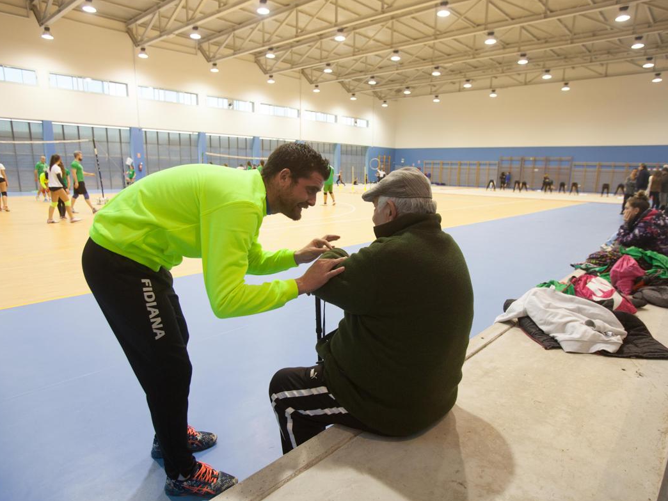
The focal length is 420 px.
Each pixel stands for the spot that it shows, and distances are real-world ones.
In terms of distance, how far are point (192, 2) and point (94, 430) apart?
22603mm

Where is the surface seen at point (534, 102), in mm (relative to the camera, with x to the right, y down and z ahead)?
(15796, -11630, 32801)

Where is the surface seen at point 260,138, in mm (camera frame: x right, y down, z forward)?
(-5214, -7974, 30185)

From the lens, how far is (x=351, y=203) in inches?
726

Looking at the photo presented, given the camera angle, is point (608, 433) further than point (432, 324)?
Yes

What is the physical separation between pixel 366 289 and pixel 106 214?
4.22 feet

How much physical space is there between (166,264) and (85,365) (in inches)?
80.9

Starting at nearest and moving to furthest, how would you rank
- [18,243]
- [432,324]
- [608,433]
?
1. [432,324]
2. [608,433]
3. [18,243]

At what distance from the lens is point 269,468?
170cm

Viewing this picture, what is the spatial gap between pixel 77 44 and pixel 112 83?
2.23 m

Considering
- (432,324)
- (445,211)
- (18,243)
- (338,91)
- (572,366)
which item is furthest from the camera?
(338,91)

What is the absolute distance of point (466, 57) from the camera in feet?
82.3

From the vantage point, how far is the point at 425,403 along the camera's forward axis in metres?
1.78

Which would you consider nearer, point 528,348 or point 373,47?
point 528,348

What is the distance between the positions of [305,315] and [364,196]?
293 cm

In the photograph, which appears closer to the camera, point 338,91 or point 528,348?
point 528,348

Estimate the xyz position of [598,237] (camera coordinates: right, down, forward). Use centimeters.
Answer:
(654, -32, 1015)

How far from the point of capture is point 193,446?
2489 millimetres

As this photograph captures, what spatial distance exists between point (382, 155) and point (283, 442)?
40.2 metres

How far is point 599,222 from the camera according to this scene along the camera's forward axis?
43.4ft

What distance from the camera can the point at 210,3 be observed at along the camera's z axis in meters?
20.6

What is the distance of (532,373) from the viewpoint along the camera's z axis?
8.78ft

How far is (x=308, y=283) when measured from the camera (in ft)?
5.71
